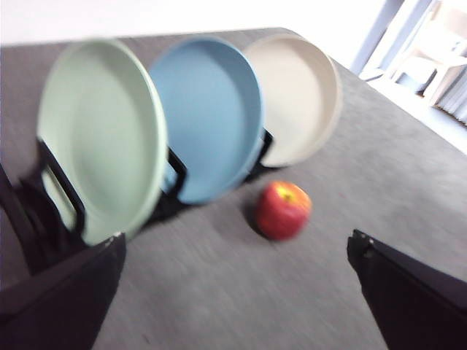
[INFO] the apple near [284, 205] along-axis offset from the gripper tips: 10 in.
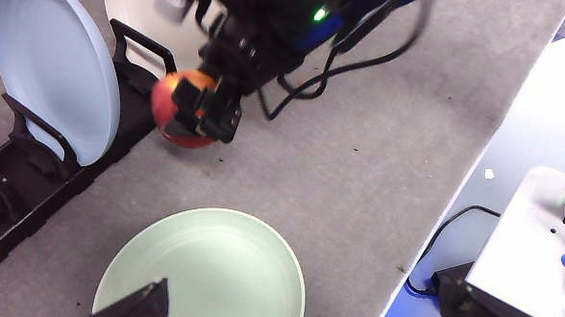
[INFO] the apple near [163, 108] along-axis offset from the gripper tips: 11 in.
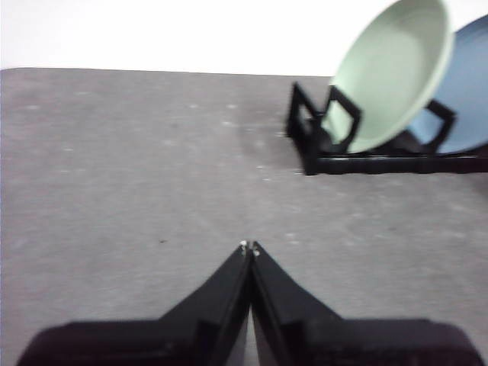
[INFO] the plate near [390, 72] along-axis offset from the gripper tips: 14 in.
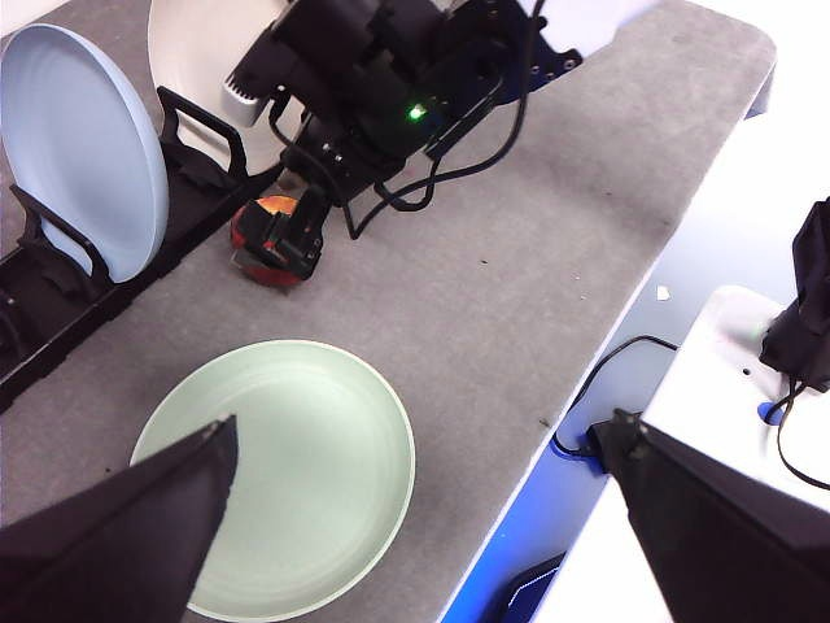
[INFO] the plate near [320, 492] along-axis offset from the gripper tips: 10 in.
